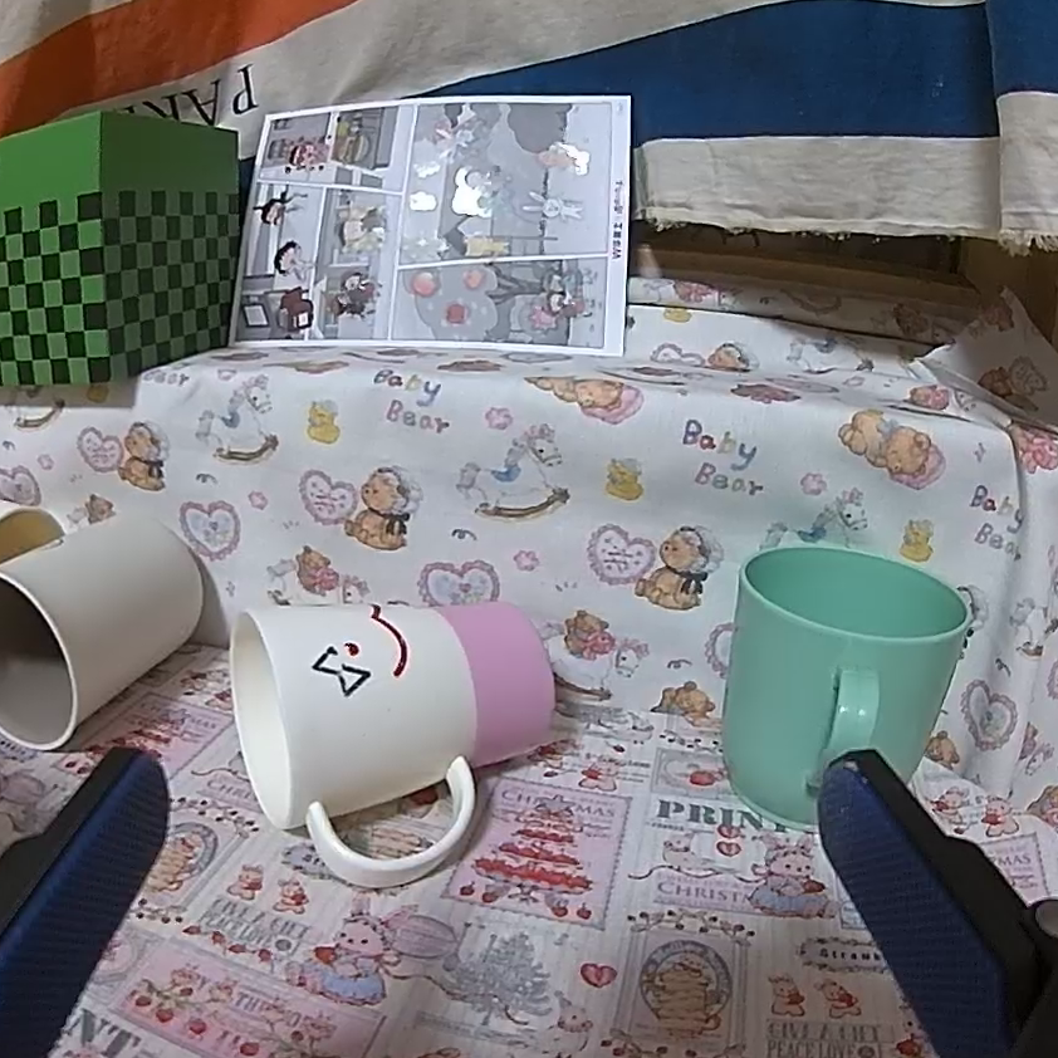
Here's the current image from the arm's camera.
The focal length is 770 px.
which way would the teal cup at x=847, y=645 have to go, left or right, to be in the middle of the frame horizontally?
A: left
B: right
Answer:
A
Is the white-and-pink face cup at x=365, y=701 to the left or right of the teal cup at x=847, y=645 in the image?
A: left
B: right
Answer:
A
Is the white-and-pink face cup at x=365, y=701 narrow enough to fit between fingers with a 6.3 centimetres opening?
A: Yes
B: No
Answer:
B
